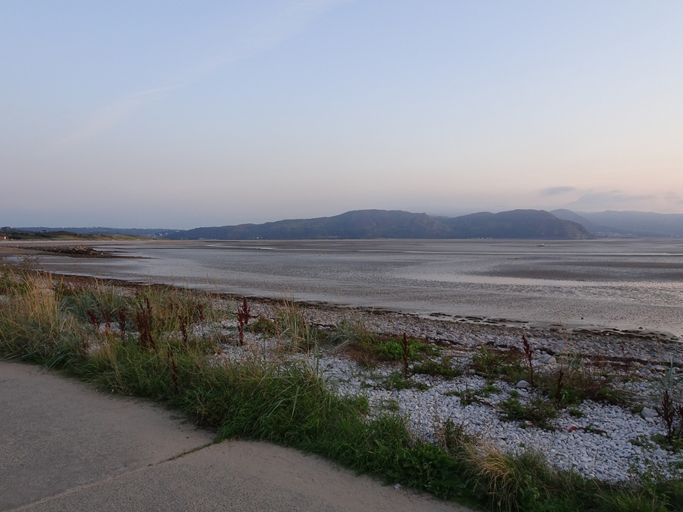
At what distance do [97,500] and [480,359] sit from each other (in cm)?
531

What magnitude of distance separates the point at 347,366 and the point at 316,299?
10932mm

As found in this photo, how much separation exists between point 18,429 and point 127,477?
5.54ft

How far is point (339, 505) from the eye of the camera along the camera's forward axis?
339cm

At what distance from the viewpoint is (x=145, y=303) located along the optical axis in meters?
10.1

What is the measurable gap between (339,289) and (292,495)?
1729 cm

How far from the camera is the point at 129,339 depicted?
23.1 feet

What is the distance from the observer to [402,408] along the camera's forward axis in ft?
17.3

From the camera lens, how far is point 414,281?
24084 millimetres

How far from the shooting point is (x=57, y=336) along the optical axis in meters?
7.34

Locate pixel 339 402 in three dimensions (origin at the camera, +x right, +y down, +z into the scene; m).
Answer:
(-0.03, 1.54, 4.98)

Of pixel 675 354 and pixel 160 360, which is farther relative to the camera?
pixel 675 354

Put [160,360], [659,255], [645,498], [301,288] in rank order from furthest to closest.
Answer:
[659,255] → [301,288] → [160,360] → [645,498]

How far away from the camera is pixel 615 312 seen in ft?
49.2

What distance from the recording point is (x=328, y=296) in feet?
61.3

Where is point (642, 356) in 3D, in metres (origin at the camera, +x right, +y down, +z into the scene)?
(5.89, 1.97, 9.35)

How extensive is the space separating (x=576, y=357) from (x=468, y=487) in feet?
11.1

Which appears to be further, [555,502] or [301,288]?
[301,288]

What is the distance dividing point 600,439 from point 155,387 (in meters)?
4.73

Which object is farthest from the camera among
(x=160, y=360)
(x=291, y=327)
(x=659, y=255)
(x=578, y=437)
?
(x=659, y=255)

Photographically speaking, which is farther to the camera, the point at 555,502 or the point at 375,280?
the point at 375,280

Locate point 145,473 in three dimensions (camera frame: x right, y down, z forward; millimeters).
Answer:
(-1567, 1742, 3775)

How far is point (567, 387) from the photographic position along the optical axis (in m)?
5.71
